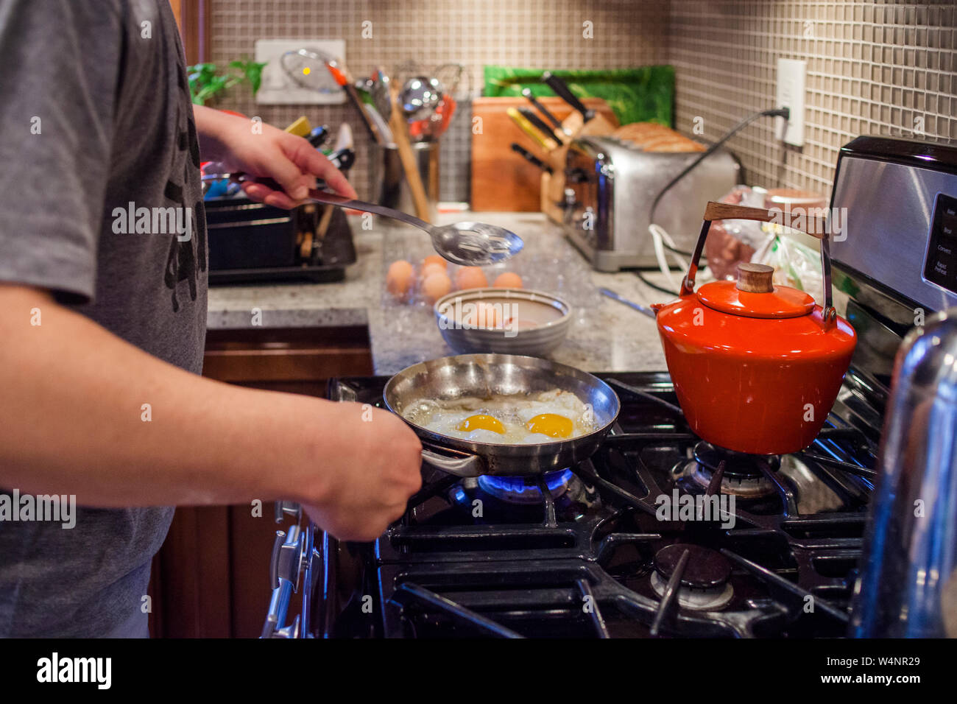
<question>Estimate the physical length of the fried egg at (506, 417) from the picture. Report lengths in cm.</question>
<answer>19.7 cm</answer>
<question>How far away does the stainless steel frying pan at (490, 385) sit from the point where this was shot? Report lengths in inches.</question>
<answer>57.5 in</answer>
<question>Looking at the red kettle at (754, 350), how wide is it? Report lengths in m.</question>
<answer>0.186 m</answer>
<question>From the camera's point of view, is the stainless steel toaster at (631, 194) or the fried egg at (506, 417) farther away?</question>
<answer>The stainless steel toaster</answer>
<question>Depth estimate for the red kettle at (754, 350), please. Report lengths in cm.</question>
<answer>127.1 cm</answer>
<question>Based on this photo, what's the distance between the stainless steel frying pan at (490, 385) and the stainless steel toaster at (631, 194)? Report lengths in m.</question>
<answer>0.629 m</answer>
